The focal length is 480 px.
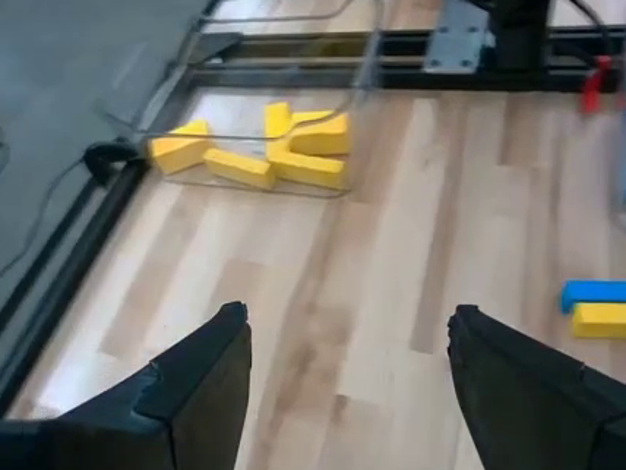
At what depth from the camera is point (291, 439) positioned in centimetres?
33.5

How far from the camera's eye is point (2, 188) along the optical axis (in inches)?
79.35

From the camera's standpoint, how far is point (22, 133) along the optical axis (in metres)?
2.216

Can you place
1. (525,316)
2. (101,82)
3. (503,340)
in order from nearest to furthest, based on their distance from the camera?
(503,340)
(525,316)
(101,82)

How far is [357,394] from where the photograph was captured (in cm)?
34.2

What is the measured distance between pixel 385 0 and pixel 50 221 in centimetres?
167.4

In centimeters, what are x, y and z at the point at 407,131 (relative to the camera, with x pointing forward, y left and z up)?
(47.3, -9.4, 10.3)

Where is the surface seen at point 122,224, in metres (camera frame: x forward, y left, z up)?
(0.491, 0.199, 0.011)

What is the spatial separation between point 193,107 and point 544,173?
15.43 inches

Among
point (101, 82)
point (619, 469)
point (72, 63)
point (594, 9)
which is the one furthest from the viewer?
point (72, 63)

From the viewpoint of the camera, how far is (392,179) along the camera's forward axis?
0.444 metres

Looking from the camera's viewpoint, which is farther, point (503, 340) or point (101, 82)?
point (101, 82)

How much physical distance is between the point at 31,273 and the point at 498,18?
1.769 meters

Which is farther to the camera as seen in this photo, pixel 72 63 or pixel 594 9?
pixel 72 63

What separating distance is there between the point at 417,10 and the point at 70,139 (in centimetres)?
196.1

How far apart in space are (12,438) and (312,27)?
2.036ft

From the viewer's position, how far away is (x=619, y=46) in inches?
17.50

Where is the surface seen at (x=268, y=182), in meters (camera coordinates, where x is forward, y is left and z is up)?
(0.459, 0.043, 0.051)

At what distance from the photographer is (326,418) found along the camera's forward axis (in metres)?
0.338

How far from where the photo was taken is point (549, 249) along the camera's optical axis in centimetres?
37.0

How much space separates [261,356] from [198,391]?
1.040ft

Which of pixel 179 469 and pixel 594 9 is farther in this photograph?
pixel 594 9

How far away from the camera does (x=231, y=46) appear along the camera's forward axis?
597 mm
